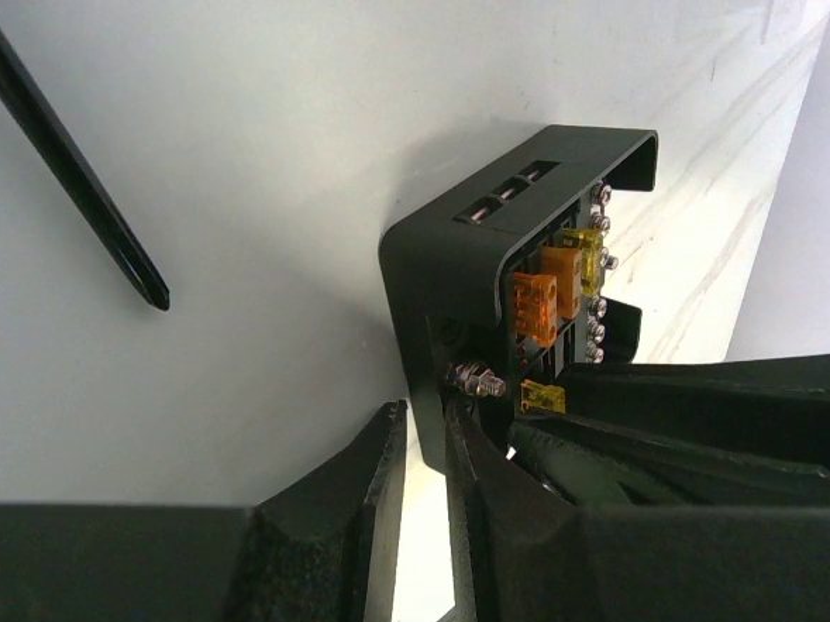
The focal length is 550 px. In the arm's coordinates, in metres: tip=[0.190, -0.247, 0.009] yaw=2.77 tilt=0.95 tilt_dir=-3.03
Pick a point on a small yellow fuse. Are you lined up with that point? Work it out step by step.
Small yellow fuse: pixel (588, 240)
Going straight down, the gripper lands at: (401, 407)
Error right in the picture ≈ 0.043 m
Error up in the picture ≈ 0.042 m
Picture right, in the arm's axes = (cos(yaw), sin(yaw)) = (cos(2.77), sin(2.77)) = (-0.932, 0.363)
Picture up, in the arm's axes = (-sin(yaw), cos(yaw)) = (-0.363, -0.932)
Move = error right × picture right + error up × picture up = 0.043 × (-0.932, 0.363) + 0.042 × (-0.363, -0.932) = (-0.055, -0.024) m
Goal = tip + move = (0.190, -0.247) + (-0.055, -0.024) = (0.135, -0.271) m
Distance to move = √((-0.055)² + (-0.024)²) = 0.060 m
Lined up (within 0.02 m)? 0.060 ≥ 0.02, so no
